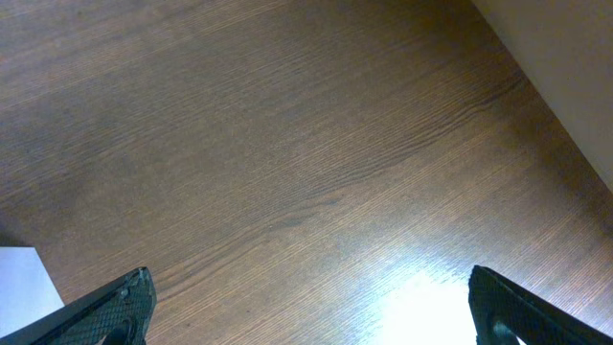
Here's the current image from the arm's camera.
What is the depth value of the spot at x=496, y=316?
Around 0.081 meters.
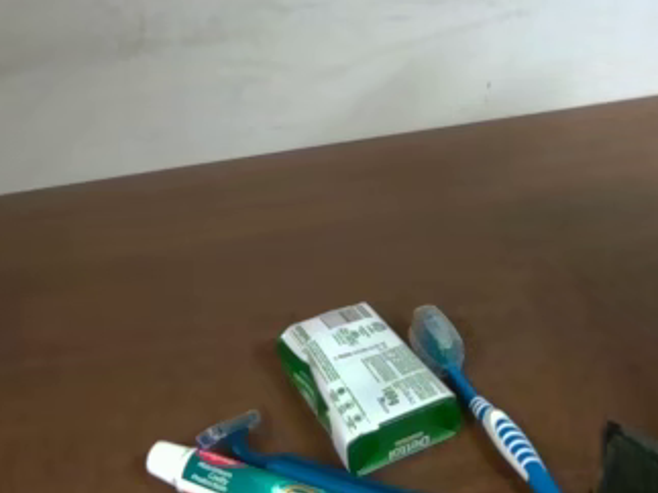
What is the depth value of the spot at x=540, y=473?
Around 0.279 meters.
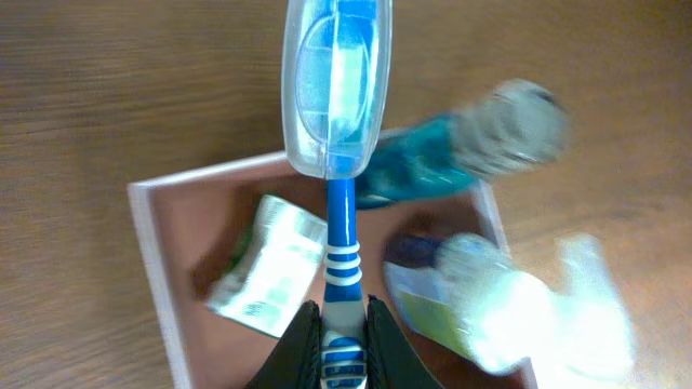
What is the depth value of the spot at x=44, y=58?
Around 0.239 meters.
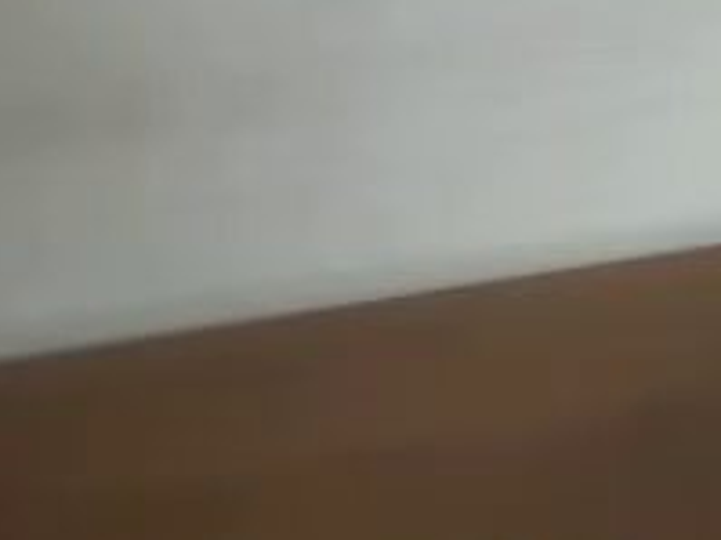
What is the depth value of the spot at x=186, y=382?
Around 0.618 meters.
